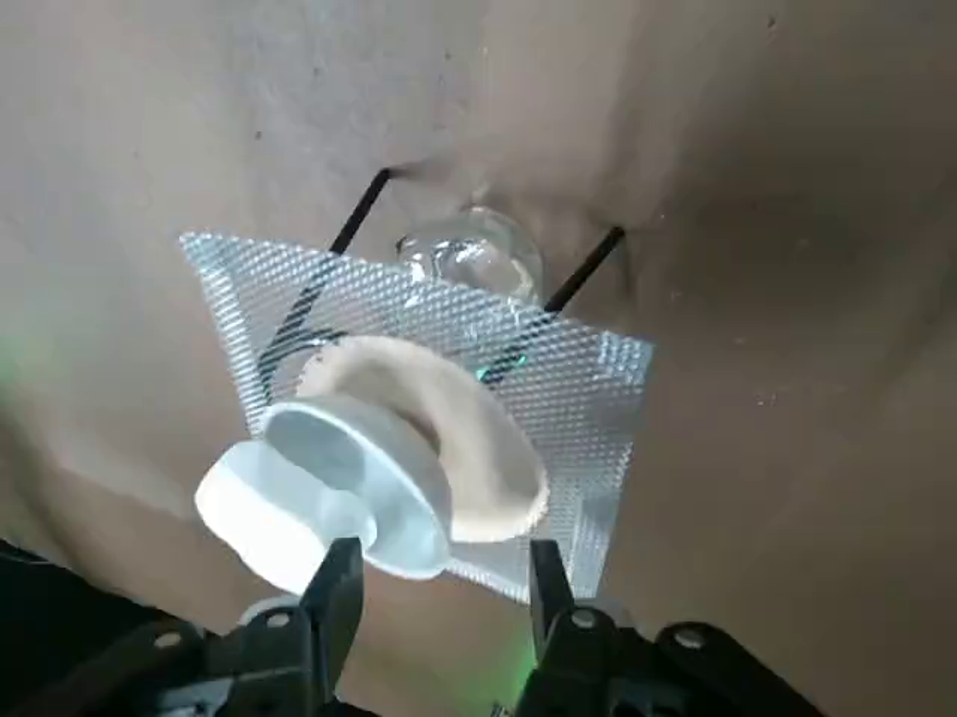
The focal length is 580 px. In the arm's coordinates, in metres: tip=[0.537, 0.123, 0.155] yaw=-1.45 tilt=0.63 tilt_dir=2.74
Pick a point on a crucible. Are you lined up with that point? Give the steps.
Crucible: at (323, 486)
Where the gripper would land if lowered vertically: (456, 547)
Error right in the picture ~ -0.029 m
Error up in the picture ~ 0.027 m
Picture right, in the arm's axes = (cos(yaw), sin(yaw)) = (cos(-1.45), sin(-1.45)) = (0.121, -0.993)
Picture up, in the arm's axes = (-sin(yaw), cos(yaw)) = (0.993, 0.121)
Move = error right * picture right + error up * picture up = -0.029 * (0.121, -0.993) + 0.027 * (0.993, 0.121) = (0.023, 0.032) m
New position = tip + move = (0.537, 0.123) + (0.023, 0.032) = (0.560, 0.155) m
Distance to move = sqrt(0.023**2 + 0.032**2) = 0.039 m
Lined up (within 0.02 m)? 0.039 >= 0.02, so no
